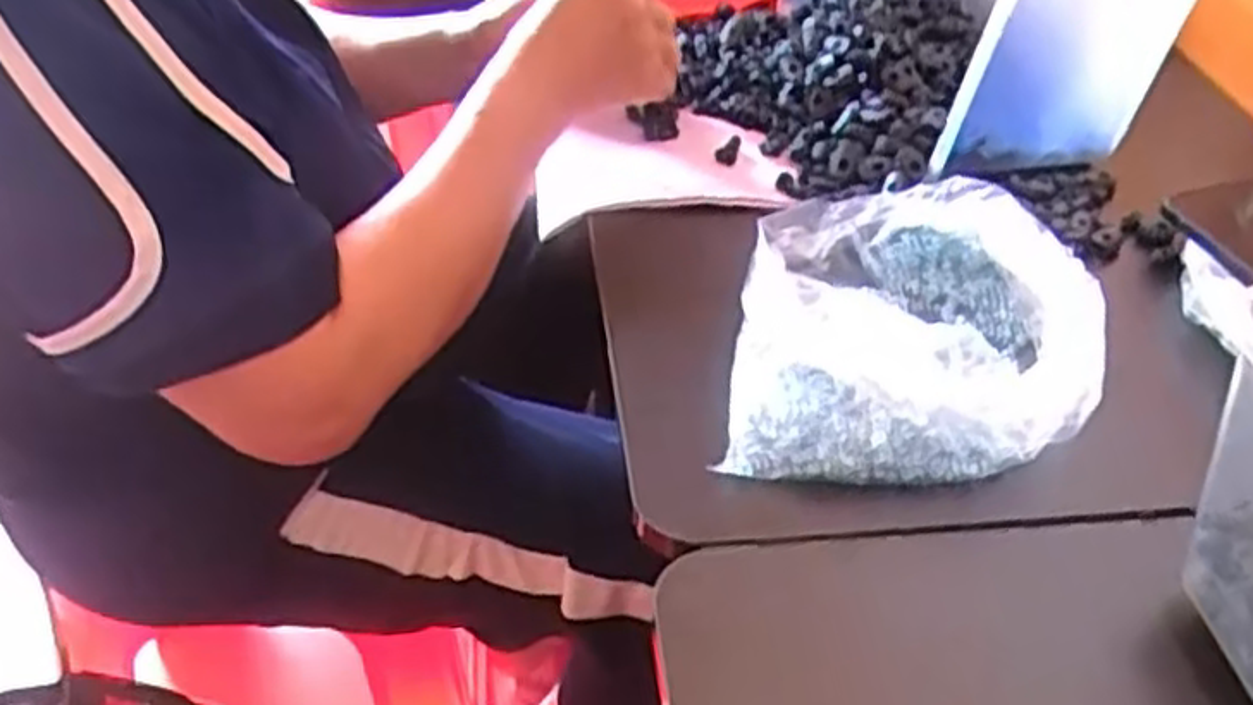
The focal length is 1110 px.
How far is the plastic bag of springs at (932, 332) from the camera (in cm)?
57.8
